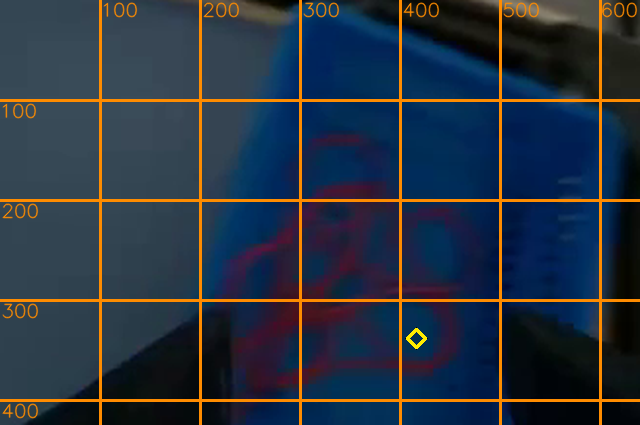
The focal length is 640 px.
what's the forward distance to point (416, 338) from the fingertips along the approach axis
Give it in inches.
4.3
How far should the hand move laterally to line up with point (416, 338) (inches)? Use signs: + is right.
1.1
